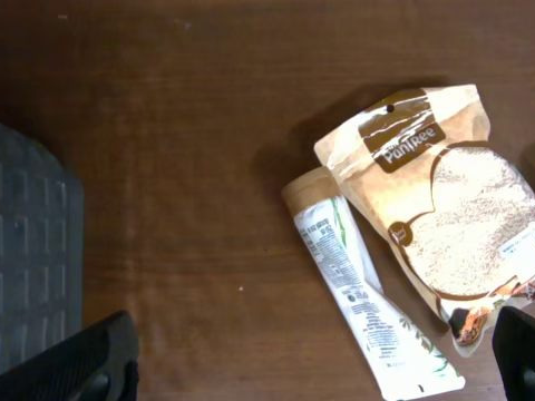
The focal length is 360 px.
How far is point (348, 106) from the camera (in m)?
0.357
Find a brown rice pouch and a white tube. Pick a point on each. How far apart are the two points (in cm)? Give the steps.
Brown rice pouch: pixel (444, 198), depth ≈ 32.9 cm
White tube: pixel (414, 373), depth ≈ 30.1 cm
Offset in the image plane ≈ 15.1 cm
Depth offset = 32.9 - 30.1 = 2.8 cm
Total distance = √(offset in the image plane² + depth offset²) = √(15.1² + 2.8²) = 15.4 cm
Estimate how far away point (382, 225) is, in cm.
32.8
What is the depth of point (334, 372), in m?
0.329
